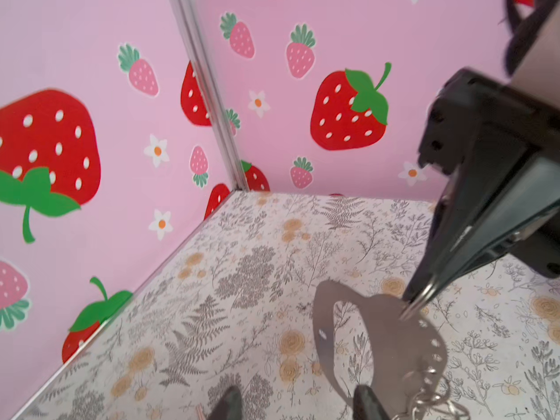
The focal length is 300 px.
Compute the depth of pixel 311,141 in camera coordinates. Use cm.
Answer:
Approximately 74.8 cm.
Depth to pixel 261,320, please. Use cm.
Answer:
Approximately 47.5 cm.
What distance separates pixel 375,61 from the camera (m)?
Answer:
Approximately 0.592 m.
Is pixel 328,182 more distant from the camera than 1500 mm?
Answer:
No.
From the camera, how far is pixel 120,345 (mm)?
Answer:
Approximately 499 mm.
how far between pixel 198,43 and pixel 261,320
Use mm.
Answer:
Approximately 599 mm.
